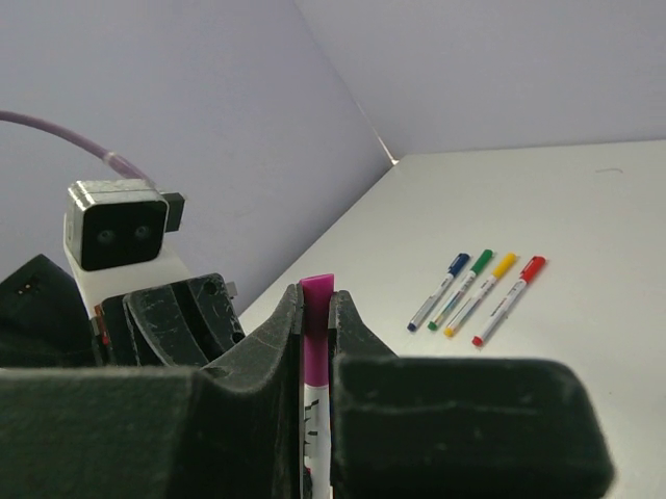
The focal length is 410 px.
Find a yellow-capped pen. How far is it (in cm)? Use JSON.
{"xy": [470, 306], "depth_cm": 51.1}
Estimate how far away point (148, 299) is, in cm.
20.0
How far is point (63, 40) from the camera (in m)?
0.668
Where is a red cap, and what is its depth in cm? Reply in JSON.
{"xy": [537, 262], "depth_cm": 49.6}
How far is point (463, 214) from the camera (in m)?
0.671
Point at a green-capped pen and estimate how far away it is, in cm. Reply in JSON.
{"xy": [486, 255], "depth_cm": 56.0}
